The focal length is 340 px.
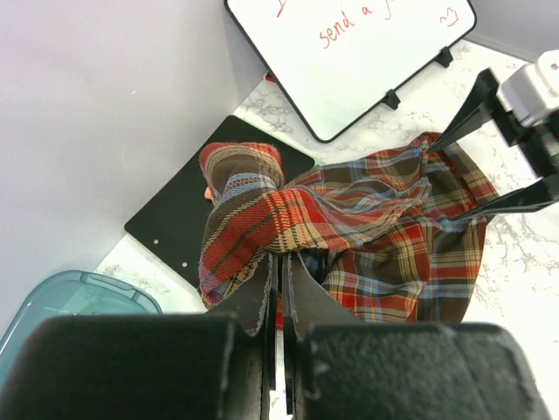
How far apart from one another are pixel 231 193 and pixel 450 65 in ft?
2.279

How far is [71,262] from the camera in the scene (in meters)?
0.567

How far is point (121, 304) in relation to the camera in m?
0.558

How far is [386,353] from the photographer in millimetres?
31

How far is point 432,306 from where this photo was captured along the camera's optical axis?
1.623ft

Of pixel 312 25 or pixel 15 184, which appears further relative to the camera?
pixel 312 25

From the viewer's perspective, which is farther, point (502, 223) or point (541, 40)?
point (541, 40)

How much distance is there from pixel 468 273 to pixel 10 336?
695 millimetres

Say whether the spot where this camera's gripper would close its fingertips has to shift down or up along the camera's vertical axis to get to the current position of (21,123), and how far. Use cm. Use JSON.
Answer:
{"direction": "up", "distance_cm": 12.2}

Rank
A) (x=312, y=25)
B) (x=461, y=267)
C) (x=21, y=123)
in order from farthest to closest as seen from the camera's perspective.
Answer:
1. (x=312, y=25)
2. (x=461, y=267)
3. (x=21, y=123)

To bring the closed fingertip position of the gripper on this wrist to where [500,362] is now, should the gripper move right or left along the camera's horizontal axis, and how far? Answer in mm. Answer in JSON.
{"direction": "right", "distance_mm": 21}

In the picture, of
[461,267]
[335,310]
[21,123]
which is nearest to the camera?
[335,310]

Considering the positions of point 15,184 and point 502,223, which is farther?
point 502,223

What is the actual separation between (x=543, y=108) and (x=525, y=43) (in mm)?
580

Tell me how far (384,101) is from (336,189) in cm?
25.4

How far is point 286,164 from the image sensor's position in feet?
2.104

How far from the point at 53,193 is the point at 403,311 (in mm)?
508

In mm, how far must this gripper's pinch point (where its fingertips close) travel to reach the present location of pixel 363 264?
364

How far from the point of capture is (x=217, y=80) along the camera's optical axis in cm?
63.0

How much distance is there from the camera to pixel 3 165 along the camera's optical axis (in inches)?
16.11

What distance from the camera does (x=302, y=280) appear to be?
10.3 centimetres

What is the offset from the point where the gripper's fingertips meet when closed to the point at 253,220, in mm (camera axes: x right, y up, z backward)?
(-10, 15, 15)

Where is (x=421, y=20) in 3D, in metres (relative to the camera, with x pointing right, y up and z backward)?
(0.259, 0.359, -0.639)

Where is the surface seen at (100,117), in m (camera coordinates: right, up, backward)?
(-0.260, 0.132, -0.478)

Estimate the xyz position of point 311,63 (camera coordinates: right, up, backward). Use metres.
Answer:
(0.047, 0.256, -0.591)

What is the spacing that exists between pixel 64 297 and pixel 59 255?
0.218ft

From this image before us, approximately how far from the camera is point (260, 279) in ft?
0.339
